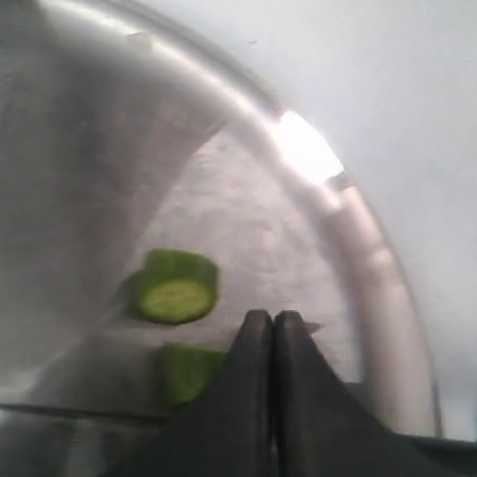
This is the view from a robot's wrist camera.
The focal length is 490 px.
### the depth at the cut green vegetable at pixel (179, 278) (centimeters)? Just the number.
14.9

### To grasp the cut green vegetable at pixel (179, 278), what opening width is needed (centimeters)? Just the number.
2.4

